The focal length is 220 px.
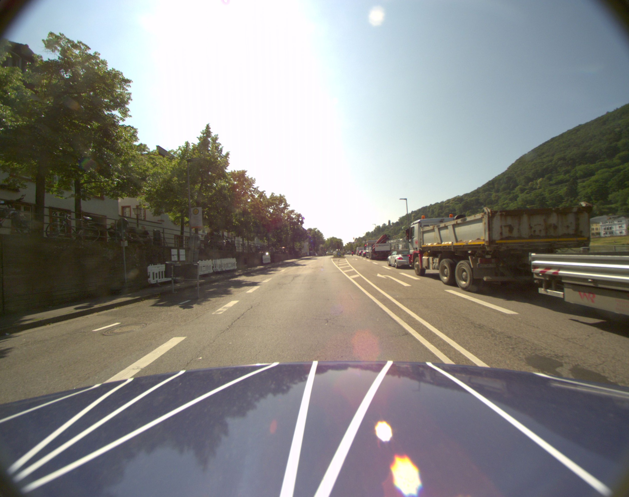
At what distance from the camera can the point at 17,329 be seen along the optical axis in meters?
5.17

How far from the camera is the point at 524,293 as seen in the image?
730 centimetres

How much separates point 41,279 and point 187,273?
3939 millimetres

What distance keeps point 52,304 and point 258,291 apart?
643 centimetres

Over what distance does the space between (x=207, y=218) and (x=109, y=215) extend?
13546 mm

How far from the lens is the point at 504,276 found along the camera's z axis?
6.77 m

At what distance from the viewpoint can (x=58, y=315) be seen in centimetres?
637

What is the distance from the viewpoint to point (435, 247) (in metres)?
9.83

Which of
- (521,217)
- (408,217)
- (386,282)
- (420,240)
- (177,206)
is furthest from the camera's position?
(408,217)

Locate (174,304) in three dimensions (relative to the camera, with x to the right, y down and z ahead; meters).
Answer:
(-5.00, 1.88, 7.80)

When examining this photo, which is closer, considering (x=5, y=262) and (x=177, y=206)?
(x=5, y=262)

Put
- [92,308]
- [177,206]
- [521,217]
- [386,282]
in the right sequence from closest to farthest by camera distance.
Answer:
[521,217]
[92,308]
[386,282]
[177,206]

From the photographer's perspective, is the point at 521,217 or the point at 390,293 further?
the point at 390,293

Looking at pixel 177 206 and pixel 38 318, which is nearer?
pixel 38 318

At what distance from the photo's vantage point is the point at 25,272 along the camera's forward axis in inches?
254

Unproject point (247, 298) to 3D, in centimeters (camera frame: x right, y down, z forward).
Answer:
(-258, 178, 829)

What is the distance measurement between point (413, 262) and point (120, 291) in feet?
46.3

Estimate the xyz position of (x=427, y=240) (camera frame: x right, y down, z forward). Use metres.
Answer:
(5.43, -0.53, 10.71)

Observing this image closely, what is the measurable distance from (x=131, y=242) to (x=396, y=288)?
1215cm

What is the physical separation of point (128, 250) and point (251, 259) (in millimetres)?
12701

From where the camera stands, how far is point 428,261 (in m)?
10.8

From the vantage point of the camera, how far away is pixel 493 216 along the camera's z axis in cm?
606

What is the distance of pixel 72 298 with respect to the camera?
7.50 m
